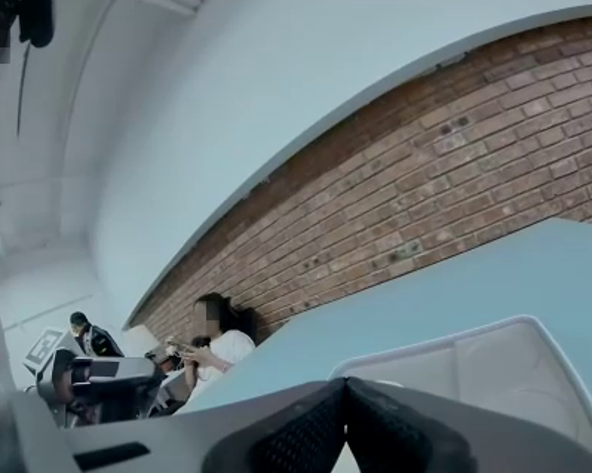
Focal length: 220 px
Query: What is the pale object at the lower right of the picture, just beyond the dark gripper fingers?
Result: It is a pale, shallow tray or bin with rounded corners.
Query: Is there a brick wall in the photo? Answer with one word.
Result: Yes
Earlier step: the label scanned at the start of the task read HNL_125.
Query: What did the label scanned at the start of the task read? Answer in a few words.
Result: HNL_125
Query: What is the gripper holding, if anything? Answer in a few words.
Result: Nothing that can be seen
Query: The tray at [545, 362] is how far from the camera in centimeters?
Result: 11.3 cm
